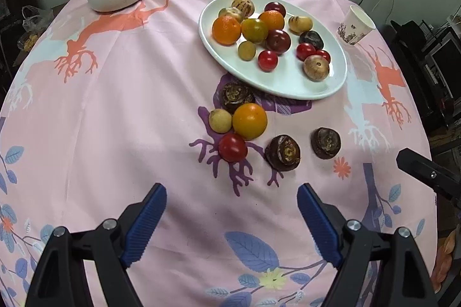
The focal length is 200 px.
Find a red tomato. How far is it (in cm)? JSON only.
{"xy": [231, 145], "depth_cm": 20.6}
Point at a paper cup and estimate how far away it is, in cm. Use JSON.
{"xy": [357, 24], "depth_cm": 29.8}
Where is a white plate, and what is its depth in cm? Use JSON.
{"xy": [288, 80], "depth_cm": 27.5}
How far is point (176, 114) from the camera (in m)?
0.229
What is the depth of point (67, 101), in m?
0.201
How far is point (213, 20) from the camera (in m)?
0.282
